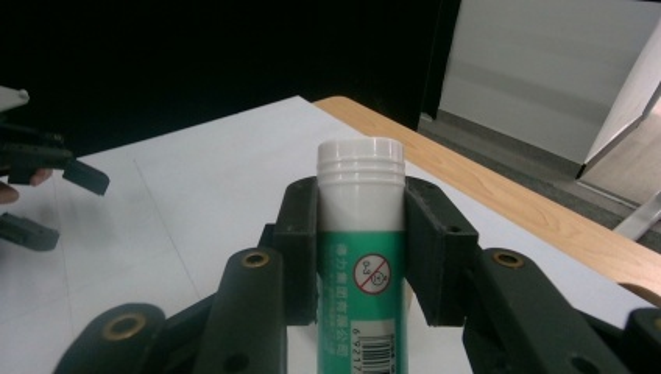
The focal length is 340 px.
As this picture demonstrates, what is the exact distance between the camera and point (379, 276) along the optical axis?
89mm

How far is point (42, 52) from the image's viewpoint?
60.8cm

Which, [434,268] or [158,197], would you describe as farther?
[158,197]

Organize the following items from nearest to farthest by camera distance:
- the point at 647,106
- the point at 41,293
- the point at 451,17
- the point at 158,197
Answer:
1. the point at 41,293
2. the point at 158,197
3. the point at 451,17
4. the point at 647,106

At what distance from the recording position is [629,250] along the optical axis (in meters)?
0.35

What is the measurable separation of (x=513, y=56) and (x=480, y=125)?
368mm

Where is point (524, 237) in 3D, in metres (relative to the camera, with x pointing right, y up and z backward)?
(0.197, -0.050, -0.339)

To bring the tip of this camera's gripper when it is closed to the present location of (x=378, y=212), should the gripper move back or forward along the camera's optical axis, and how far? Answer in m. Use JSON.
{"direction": "back", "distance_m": 0.021}

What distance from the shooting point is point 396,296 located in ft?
0.30

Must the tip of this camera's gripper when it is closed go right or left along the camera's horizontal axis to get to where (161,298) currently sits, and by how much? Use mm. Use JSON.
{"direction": "left", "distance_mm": 155}

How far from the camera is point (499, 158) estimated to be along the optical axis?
1704 millimetres

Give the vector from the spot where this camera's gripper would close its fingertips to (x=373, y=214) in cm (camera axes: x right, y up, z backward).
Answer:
(0.3, 0.1, 2.1)

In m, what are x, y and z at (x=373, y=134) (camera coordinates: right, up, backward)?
(0.072, 0.086, -0.549)

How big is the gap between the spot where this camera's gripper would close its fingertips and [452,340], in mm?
195

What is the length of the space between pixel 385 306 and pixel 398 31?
1279 mm

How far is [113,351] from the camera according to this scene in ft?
0.17

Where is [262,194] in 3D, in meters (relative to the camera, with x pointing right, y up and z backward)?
(-0.079, -0.007, -0.403)

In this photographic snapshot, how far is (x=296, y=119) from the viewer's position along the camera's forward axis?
554mm

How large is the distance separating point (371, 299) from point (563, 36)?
1680 mm

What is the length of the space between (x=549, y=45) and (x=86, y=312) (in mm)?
1720

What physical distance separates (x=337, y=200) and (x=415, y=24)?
1252 millimetres

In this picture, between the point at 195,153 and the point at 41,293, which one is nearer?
the point at 41,293

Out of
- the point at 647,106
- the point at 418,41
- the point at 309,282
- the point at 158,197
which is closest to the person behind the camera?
the point at 309,282

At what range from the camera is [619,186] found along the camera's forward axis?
1438 mm

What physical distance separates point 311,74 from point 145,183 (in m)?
0.79

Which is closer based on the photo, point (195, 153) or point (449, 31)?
point (195, 153)

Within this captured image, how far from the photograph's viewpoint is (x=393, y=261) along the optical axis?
9.1 centimetres
